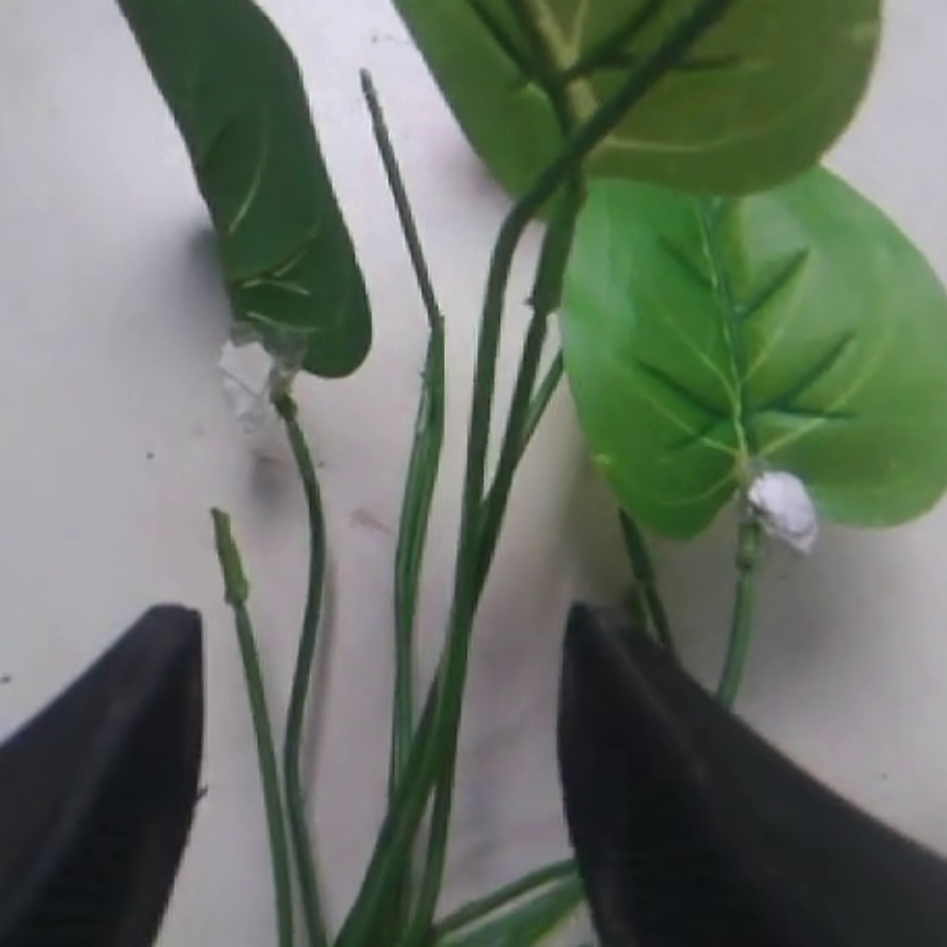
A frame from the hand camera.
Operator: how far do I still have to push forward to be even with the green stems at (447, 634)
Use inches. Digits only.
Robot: 3.5
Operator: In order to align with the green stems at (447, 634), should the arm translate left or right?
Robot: right
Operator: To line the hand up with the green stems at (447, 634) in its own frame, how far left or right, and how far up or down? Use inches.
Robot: 0.5 right, 2.1 down
